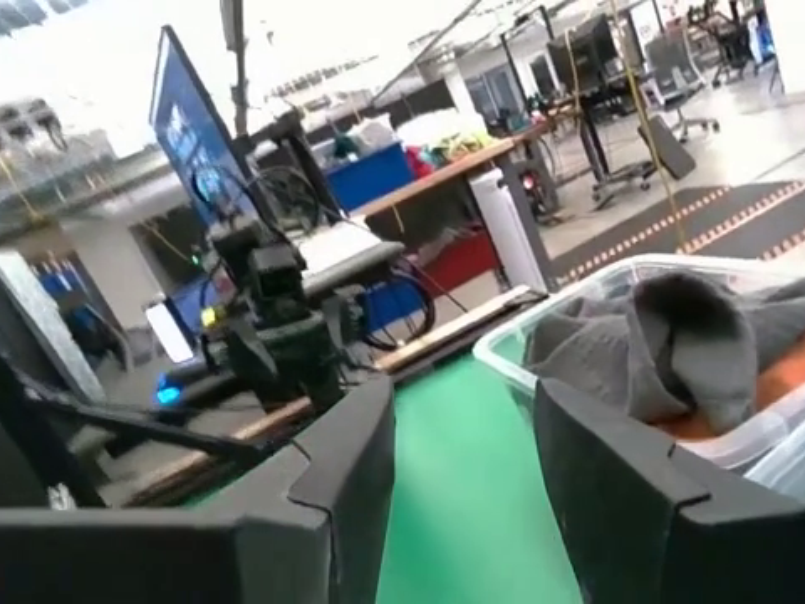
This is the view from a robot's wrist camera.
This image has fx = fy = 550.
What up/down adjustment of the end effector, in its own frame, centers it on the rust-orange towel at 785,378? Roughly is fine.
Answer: down by 7 cm
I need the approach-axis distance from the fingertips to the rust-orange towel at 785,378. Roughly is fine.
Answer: about 14 cm
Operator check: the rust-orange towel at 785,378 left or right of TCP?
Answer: right
